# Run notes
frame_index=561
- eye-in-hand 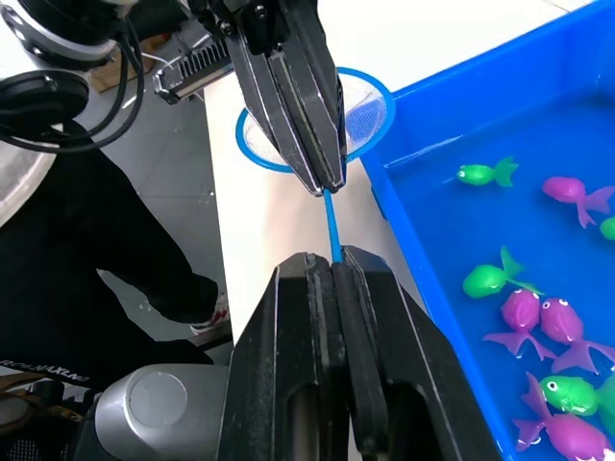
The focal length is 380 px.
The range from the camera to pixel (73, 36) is 22.8 centimeters.
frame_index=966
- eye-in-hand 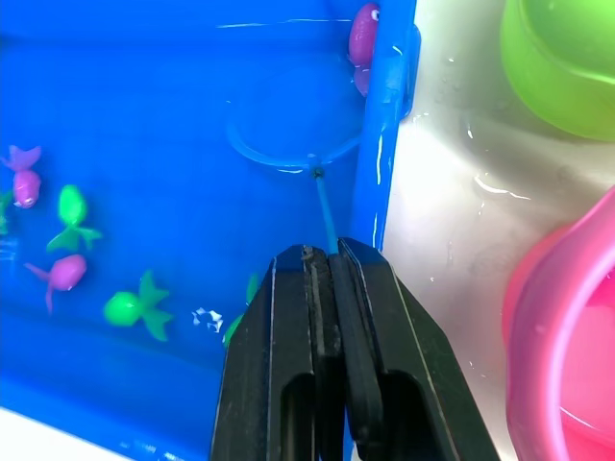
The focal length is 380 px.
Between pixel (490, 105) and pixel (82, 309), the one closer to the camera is pixel (490, 105).
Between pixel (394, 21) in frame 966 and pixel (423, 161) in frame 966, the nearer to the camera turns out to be pixel (394, 21) in frame 966.
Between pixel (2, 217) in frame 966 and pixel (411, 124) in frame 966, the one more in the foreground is pixel (411, 124) in frame 966.
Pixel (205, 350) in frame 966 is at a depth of 18.3 centimeters.
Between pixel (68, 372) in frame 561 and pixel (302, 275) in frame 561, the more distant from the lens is pixel (68, 372) in frame 561.
